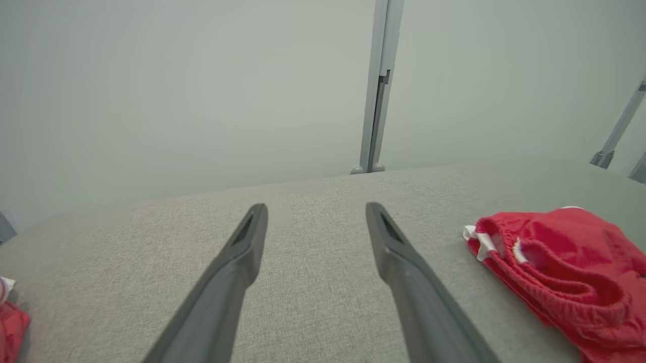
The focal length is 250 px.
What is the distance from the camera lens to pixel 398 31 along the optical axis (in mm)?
584

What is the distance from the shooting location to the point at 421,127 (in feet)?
2.413

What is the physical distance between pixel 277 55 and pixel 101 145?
1.496 ft

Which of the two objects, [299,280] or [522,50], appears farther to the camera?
[522,50]

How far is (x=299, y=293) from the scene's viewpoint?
218 mm

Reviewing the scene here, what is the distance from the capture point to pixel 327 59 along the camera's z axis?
1.892 ft

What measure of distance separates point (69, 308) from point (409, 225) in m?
0.345

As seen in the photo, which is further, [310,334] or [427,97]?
[427,97]

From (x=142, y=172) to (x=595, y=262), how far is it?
80.2cm

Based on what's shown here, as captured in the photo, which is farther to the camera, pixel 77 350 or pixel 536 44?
pixel 536 44

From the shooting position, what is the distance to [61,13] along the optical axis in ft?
1.384

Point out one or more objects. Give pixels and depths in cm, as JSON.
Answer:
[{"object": "garment", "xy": [566, 267], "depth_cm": 18.6}]

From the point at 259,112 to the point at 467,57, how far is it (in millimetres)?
569

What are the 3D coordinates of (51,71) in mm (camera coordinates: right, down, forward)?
(-540, -246, 462)

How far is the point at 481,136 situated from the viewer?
0.800 metres

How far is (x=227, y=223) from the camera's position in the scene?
0.311 m

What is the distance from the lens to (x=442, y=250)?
0.260 metres

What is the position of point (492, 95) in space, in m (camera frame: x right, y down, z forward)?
(0.512, -0.296, 0.726)
